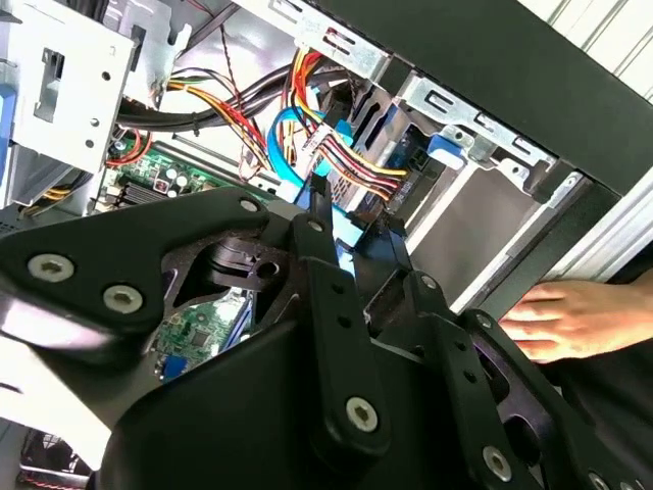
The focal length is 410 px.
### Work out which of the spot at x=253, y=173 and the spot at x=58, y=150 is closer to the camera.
The spot at x=58, y=150

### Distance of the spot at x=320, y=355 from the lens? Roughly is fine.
72 millimeters

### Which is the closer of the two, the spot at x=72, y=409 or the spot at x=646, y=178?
The spot at x=72, y=409

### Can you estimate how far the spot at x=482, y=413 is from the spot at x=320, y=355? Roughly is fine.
33 millimeters

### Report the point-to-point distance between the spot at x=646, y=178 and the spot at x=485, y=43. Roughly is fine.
348 millimeters

